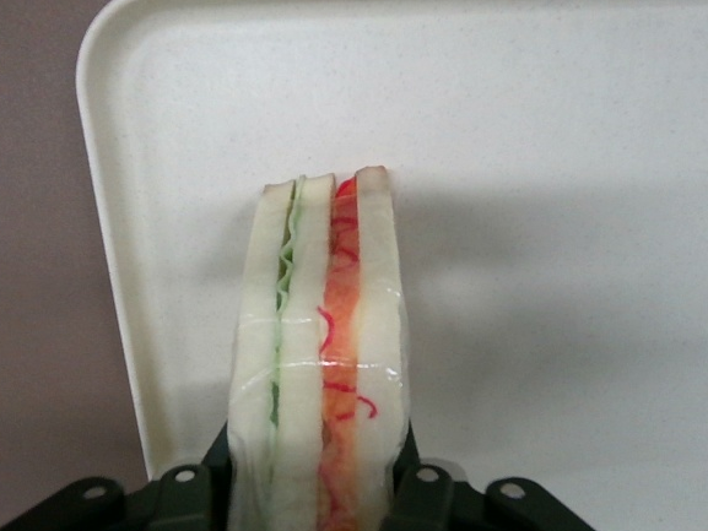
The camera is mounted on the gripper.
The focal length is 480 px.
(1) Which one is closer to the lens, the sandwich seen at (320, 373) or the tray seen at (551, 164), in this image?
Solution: the sandwich
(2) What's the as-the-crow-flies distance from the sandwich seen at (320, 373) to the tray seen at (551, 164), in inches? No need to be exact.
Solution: about 5 inches
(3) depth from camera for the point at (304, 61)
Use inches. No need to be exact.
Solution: about 7 inches
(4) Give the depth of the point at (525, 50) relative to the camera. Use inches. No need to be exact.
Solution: about 7 inches
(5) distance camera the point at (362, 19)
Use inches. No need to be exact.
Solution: about 7 inches
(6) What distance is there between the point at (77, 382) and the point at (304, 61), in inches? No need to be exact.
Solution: about 6 inches
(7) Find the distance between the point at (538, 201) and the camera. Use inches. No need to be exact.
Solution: about 7 inches
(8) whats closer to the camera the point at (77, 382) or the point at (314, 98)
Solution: the point at (314, 98)
